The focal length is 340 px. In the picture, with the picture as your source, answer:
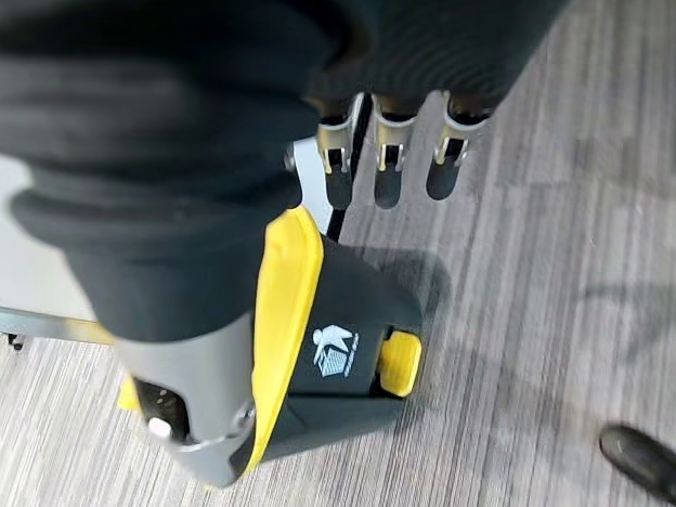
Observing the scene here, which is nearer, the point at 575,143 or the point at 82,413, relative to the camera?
the point at 575,143

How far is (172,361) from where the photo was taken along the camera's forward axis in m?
0.062

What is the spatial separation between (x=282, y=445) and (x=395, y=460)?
332mm

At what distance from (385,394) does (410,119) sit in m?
0.564

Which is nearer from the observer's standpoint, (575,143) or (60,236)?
(60,236)

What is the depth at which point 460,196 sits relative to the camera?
0.711 meters

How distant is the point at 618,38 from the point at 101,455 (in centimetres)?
174.4

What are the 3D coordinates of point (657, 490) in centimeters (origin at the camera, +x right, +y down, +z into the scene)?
(41.3, 30.7, 43.2)

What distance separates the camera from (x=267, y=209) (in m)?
0.056

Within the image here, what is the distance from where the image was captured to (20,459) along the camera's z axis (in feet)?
4.577

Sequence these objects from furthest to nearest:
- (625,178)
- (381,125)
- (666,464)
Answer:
(625,178) → (666,464) → (381,125)

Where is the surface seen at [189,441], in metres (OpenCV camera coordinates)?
(-0.032, 0.041, 0.071)

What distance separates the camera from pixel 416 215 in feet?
2.466

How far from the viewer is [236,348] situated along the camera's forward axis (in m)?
0.067

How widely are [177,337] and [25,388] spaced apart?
2.249 m

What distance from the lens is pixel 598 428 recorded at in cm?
48.7

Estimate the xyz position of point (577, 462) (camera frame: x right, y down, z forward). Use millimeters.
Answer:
(342, 298, 485)

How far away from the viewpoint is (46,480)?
1.223 meters

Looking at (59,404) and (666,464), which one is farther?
(59,404)

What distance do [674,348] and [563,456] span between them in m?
0.214

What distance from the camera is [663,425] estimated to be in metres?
0.454

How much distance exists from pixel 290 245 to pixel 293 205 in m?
0.313

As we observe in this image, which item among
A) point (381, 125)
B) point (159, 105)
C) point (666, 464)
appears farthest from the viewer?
point (666, 464)
